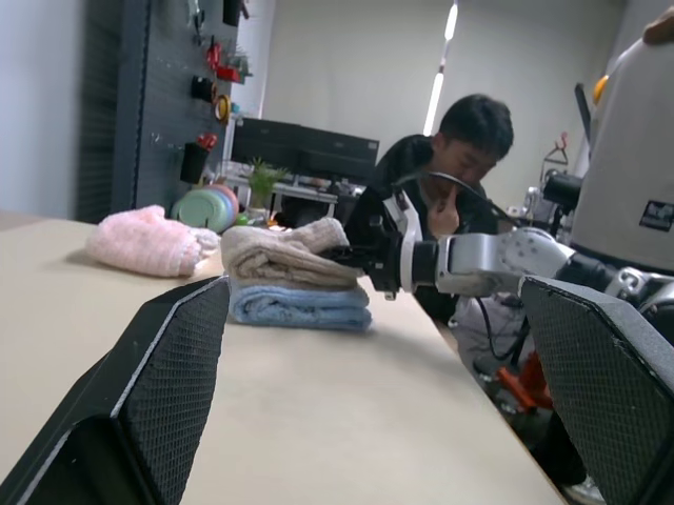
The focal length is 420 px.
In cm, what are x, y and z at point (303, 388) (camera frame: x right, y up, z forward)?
(-2.5, -10.3, 31.8)

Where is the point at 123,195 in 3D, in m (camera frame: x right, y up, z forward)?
(-0.526, 0.146, 1.020)

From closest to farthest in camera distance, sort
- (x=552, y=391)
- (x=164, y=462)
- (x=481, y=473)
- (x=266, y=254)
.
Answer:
(x=164, y=462), (x=552, y=391), (x=481, y=473), (x=266, y=254)

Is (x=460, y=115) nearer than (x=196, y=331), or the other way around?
(x=196, y=331)

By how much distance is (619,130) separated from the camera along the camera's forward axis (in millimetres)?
902

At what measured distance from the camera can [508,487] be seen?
25.3 cm

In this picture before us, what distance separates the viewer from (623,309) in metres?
0.073

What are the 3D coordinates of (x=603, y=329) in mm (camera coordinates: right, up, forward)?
(46, -13, 70)

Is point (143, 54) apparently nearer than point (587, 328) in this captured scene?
No

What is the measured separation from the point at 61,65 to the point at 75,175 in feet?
0.841

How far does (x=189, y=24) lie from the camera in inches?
47.20

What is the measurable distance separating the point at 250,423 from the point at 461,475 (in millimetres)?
136

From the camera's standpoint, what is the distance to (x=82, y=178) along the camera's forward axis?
3.517ft

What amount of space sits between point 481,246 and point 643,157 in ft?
2.303

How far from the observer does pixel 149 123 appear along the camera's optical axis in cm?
104.8

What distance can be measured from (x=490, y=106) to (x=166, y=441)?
1.013 m

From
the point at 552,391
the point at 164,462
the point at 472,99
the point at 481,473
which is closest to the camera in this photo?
the point at 164,462

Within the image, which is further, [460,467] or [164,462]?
[460,467]

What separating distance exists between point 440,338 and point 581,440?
1.353ft

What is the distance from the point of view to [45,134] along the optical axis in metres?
0.909

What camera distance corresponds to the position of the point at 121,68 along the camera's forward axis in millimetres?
961

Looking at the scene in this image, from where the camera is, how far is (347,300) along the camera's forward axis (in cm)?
44.8

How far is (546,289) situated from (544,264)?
1.117 feet
